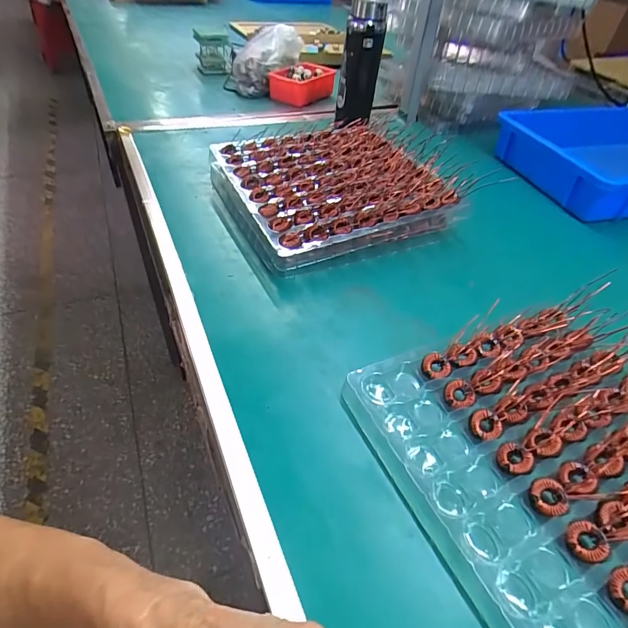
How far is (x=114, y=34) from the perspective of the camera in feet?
4.07

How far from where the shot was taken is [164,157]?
0.71m

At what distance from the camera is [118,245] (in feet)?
4.90

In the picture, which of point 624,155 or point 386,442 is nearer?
point 386,442

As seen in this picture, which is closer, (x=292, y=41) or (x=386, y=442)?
(x=386, y=442)

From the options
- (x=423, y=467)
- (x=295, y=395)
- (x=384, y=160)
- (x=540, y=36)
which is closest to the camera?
(x=423, y=467)

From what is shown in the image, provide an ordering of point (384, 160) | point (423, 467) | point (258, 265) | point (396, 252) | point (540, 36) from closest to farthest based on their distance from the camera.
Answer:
1. point (423, 467)
2. point (258, 265)
3. point (396, 252)
4. point (384, 160)
5. point (540, 36)

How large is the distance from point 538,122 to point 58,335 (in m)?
1.44

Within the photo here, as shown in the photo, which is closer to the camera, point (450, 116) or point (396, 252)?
point (396, 252)

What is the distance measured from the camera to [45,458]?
3.327ft

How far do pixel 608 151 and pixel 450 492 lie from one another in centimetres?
99.9

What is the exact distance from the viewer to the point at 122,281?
1.40 meters

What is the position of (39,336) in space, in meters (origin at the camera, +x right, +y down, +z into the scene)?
(-0.852, 0.070, 1.253)

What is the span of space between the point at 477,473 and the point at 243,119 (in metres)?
0.82

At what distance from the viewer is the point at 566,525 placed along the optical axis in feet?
0.97

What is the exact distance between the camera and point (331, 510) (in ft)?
1.00

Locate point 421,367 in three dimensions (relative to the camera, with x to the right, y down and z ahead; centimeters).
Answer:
(10.5, 5.2, 39.4)

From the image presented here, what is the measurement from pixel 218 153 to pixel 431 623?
0.60 m

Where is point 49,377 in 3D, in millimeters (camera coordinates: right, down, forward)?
(-763, 183, 1165)

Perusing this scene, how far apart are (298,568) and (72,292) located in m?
1.39

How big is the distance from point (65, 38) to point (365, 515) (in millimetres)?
2362

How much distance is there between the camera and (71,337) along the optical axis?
126.2 centimetres

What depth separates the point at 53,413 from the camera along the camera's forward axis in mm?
1081
